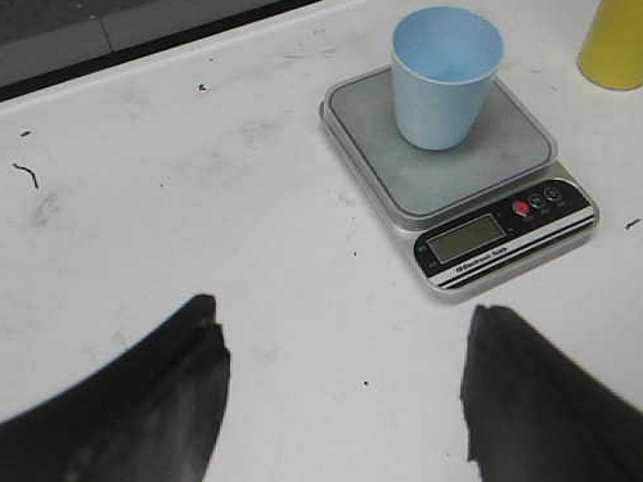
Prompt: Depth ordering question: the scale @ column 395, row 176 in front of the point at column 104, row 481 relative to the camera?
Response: nope

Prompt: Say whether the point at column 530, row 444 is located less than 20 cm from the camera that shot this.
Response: yep

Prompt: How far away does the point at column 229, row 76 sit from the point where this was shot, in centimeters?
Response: The distance from the camera to the point at column 229, row 76 is 56.2 cm.

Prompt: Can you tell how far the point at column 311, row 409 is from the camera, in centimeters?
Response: Looking through the camera, the point at column 311, row 409 is about 40.5 cm away.

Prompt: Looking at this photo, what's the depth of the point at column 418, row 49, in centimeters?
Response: The point at column 418, row 49 has a depth from the camera of 44.4 cm.

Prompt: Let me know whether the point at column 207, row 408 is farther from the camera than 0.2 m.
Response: nope

